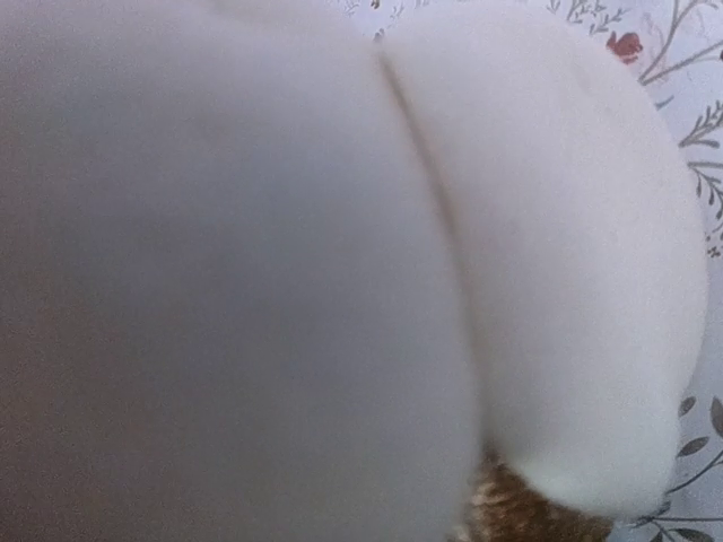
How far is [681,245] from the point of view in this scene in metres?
0.062

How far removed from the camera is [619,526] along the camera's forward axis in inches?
2.38

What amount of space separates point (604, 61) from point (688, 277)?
59 millimetres

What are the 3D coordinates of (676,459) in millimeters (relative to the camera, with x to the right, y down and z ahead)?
(65, 39, 54)

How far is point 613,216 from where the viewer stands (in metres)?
0.076

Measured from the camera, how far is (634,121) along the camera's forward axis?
72 mm

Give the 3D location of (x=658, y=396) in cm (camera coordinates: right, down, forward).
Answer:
(6.2, 2.7, 6.2)

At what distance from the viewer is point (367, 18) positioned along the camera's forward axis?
0.207 m

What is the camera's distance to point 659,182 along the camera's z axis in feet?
0.219

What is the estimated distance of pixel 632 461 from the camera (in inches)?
2.49

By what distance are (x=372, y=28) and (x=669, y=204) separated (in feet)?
0.650

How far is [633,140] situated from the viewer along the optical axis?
0.072 m

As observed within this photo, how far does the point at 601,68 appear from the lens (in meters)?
0.079

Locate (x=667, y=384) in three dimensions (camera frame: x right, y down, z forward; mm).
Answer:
(63, 24, 61)
